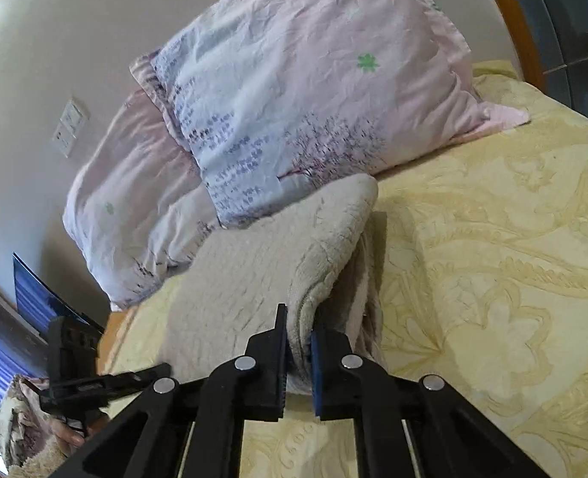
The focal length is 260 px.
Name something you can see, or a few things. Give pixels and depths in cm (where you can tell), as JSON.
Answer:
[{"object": "beige garment", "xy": [247, 266]}, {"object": "yellow floral bedsheet", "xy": [490, 266], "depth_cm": 14.9}]

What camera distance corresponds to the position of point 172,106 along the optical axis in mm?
377

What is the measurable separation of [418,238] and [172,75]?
0.44 meters

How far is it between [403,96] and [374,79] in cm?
3.5

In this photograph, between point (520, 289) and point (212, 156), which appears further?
point (212, 156)

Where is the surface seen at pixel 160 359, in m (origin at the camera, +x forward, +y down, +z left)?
(0.259, 0.142, 0.160)

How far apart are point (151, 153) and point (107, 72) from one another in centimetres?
26.1

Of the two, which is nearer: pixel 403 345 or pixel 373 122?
pixel 403 345

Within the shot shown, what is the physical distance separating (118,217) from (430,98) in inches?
21.73

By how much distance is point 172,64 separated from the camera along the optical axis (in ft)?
1.09

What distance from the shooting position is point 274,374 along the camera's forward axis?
0.08 metres

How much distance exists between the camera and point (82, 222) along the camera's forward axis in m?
0.45

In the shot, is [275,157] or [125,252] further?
[125,252]

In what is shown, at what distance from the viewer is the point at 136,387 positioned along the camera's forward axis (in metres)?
0.20

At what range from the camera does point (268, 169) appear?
326mm

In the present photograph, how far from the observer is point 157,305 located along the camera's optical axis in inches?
18.55

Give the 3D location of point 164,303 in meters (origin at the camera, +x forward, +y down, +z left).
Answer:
(0.448, 0.122, 0.247)

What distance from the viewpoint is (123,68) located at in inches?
14.73
